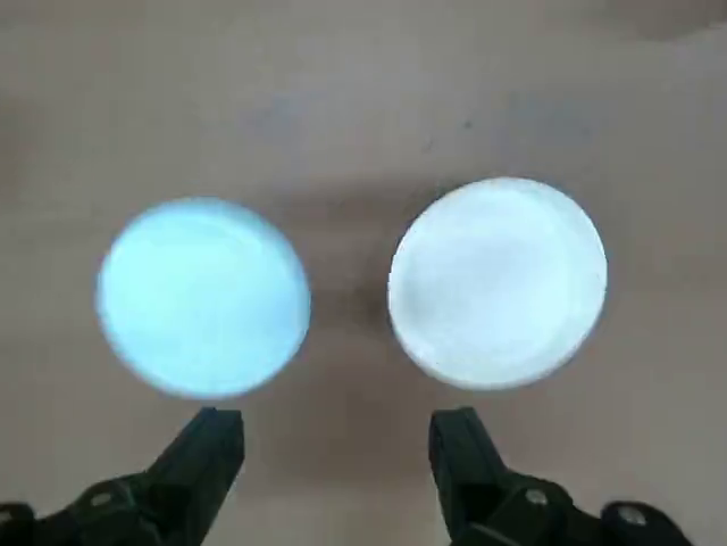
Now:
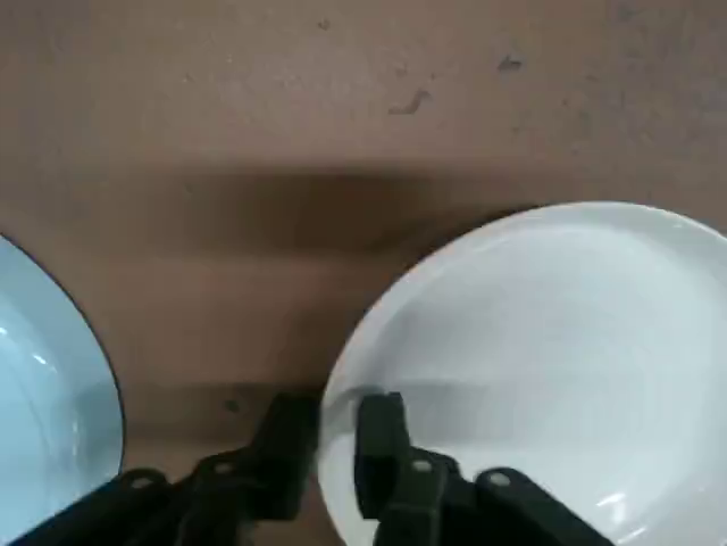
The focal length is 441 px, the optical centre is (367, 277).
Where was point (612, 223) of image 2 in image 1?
[518, 188]
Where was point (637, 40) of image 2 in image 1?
[521, 110]
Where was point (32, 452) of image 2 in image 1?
[285, 306]
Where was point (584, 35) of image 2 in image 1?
[498, 111]
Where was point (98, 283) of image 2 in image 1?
[300, 237]
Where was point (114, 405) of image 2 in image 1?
[308, 291]
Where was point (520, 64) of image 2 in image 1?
[472, 126]
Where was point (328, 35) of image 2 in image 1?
[391, 125]
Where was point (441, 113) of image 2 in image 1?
[440, 150]
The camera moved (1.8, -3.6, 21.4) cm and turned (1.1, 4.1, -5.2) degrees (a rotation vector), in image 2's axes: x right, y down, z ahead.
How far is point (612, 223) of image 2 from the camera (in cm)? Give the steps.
Match in image 1: (518, 188)
Lens distortion: small
With the camera's turn undone = (518, 188) rotated by (-1.1, -4.1, 5.2) degrees = (490, 211)
Shift in x = 490 − 612 = -122 px
Pixels from centre = 490 − 367 = 123 px
Depth = (focal length × move right − pixels from centre × move ahead) / shift = (441 × 1.8 − 123 × 21.4) / (-122) = (793.8 − 2632.2) / (-122) = -1838.4 / (-122) = 15.1 cm
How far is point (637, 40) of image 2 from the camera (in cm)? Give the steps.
Match in image 1: (521, 110)
Lens distortion: small
With the camera's turn undone = (521, 110) rotated by (-1.1, -4.1, 5.2) degrees = (499, 136)
Shift in x = 499 − 637 = -138 px
Pixels from centre = 499 − 367 = 132 px
Depth = (focal length × move right − pixels from centre × move ahead) / shift = (441 × 1.8 − 132 × 21.4) / (-138) = (793.8 − 2824.8) / (-138) = -2031 / (-138) = 14.7 cm
